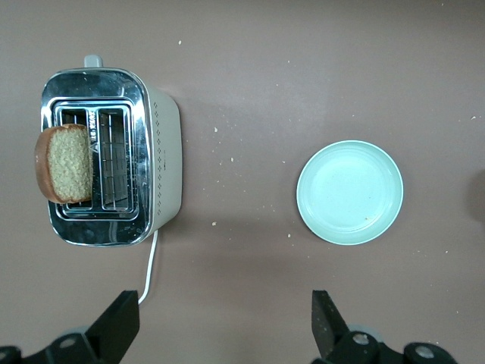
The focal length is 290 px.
gripper-frame up/down to the toaster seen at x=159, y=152: Up 8.7 cm
fingertips to the toaster along approach axis: 27.3 cm
the toaster left or right of hand: Left
